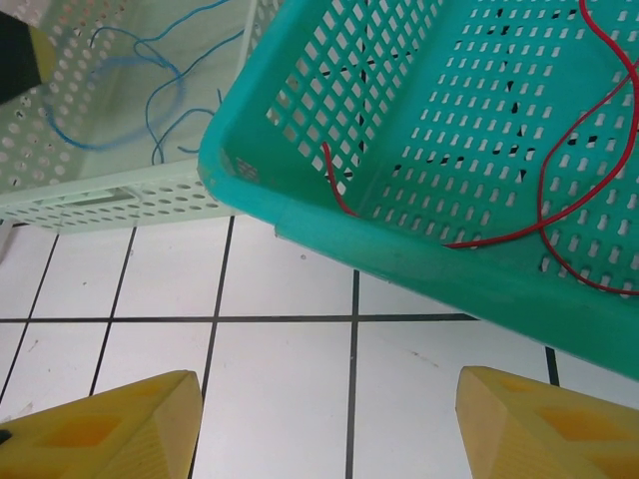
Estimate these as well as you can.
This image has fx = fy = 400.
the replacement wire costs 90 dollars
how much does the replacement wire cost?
90 dollars
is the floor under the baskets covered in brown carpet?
no, it's white tile
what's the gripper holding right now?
nothing, it's empty
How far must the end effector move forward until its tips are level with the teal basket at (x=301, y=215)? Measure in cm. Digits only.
6.8
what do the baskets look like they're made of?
plastic
